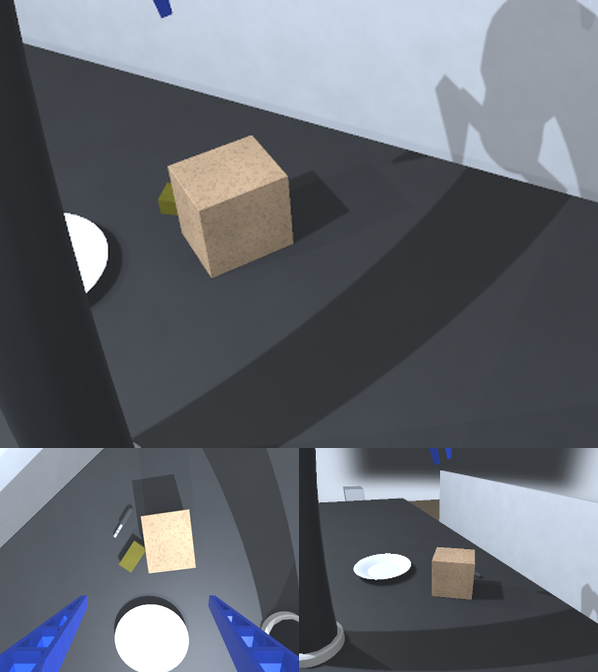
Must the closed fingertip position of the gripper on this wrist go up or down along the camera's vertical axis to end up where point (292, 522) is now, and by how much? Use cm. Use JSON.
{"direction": "up", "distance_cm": 10.3}

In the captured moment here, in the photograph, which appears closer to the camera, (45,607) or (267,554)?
(267,554)

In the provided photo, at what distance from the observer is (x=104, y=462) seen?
17.65 inches

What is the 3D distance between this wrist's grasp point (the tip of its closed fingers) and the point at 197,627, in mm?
337

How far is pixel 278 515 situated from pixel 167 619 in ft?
0.982

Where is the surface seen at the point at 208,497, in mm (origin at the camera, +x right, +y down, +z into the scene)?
(115, -122, 443)

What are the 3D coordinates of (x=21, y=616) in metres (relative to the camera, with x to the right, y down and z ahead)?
(-0.284, 0.125, 0.505)

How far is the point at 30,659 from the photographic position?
113mm

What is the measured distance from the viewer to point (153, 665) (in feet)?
1.586

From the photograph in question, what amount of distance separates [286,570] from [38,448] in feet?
2.721

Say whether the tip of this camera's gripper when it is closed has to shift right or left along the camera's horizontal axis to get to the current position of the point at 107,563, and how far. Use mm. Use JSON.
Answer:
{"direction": "left", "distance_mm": 87}

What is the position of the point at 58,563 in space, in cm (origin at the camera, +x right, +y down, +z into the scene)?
(-19.3, 0.7, 48.2)

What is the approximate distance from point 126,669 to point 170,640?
120 millimetres

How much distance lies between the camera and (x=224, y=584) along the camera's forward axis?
0.463 m

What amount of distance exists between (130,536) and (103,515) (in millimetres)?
70

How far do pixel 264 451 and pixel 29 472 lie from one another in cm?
79.4

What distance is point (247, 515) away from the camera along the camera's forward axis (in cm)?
44.2

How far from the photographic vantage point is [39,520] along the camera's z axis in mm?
473

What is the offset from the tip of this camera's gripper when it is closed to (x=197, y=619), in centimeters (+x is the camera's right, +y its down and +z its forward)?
(10.2, 9.3, 29.9)

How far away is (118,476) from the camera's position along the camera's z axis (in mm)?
450

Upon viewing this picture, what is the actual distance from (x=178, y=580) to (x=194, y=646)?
14.9 cm

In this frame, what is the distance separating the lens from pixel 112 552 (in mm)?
471

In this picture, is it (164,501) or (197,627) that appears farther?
(197,627)

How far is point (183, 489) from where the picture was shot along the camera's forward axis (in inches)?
17.49
